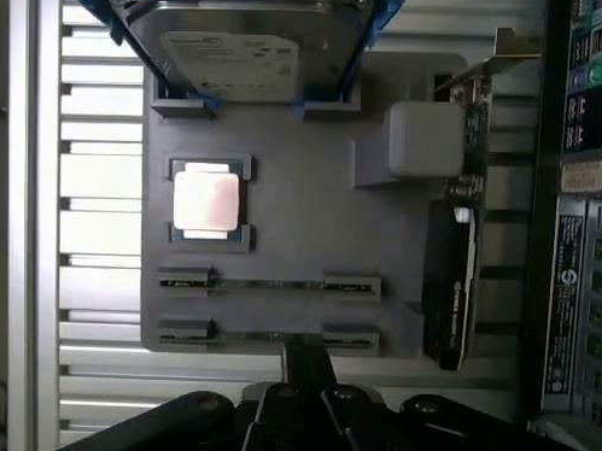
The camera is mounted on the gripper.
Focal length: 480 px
- Hauling the square silver processor chip at x=205, y=195 over to the grey moulded fixture block at x=416, y=145, which side of the square silver processor chip at x=205, y=195 is the trailing side, right or left?
- left
- If something is placed just right of the grey moulded fixture block at x=416, y=145 in the picture, is it on the side of the grey moulded fixture block at x=416, y=145 that faces the square silver processor chip at x=205, y=195?
- no
